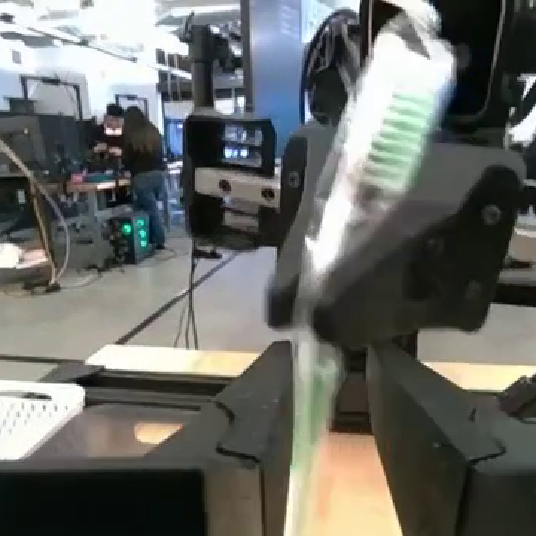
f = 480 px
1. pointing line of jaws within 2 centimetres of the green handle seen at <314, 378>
yes
